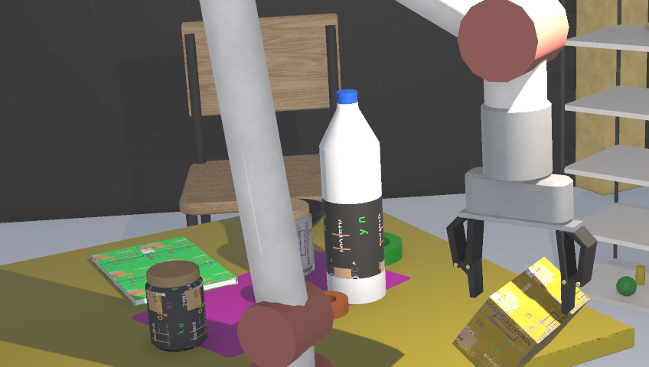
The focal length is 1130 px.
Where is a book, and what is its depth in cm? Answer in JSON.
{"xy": [141, 257], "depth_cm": 188.9}
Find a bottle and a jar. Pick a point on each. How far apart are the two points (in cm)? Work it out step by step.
Bottle: at (352, 204), depth ≈ 162.3 cm
Jar: at (176, 306), depth ≈ 151.3 cm
Offset in the image plane ≈ 27.3 cm
Depth offset = 162.3 − 151.3 = 11.0 cm
Distance = √(offset in the image plane² + depth offset²) = √(27.3² + 11.0²) = 29.4 cm
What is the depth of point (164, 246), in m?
1.936
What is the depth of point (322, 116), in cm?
420.0
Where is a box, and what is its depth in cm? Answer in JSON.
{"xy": [518, 319], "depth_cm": 114.1}
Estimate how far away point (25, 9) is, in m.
4.052
